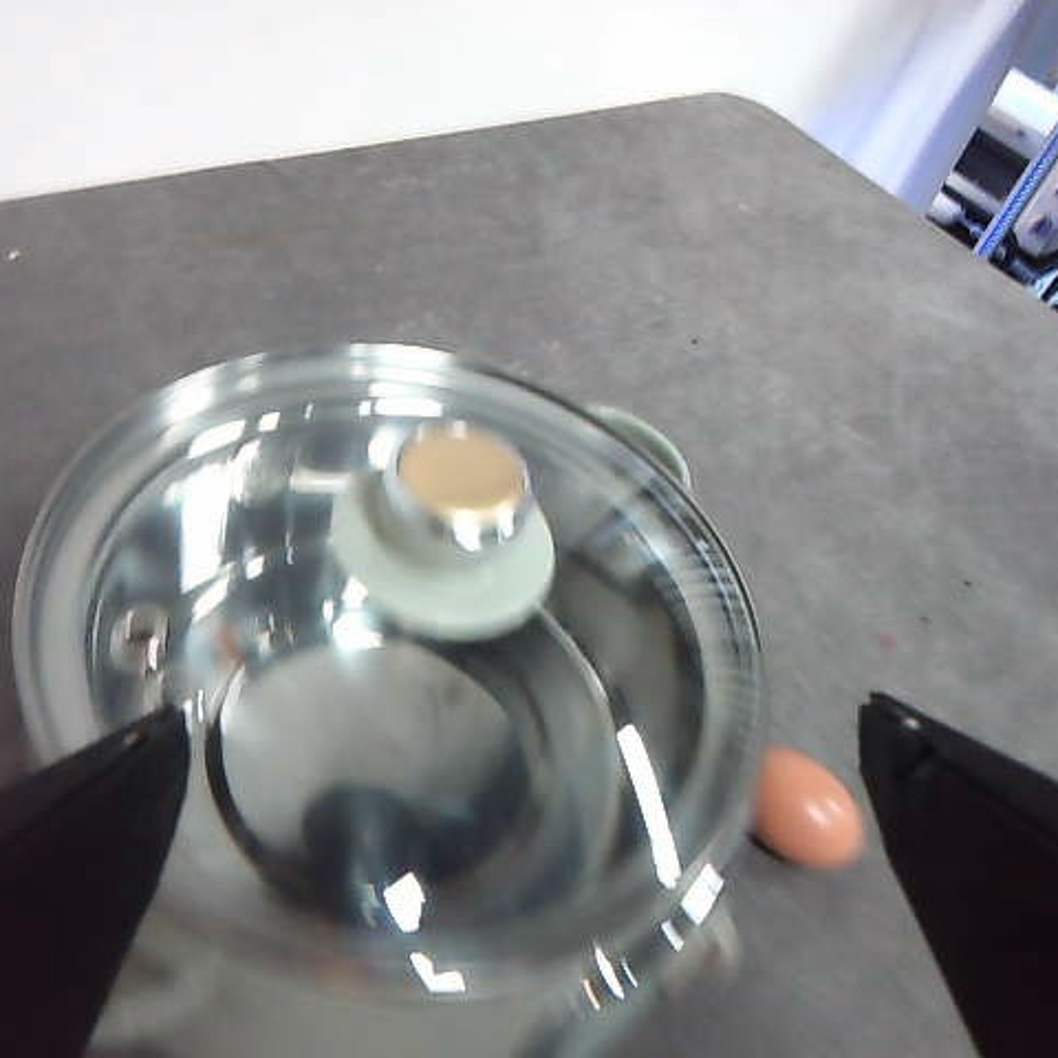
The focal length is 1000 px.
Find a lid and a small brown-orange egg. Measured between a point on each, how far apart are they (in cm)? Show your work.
Lid: at (512, 754), depth ≈ 43.1 cm
Small brown-orange egg: at (805, 810), depth ≈ 43.6 cm
Difference in the image plane ≈ 13.0 cm
Depth difference = 43.6 − 43.1 = 0.5 cm
Straight-line distance = √(difference in the image plane² + depth difference²) = √(13.0² + 0.5²) = 13.0 cm
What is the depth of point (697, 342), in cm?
70.9
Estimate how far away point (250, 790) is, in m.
0.396
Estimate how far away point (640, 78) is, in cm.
93.1
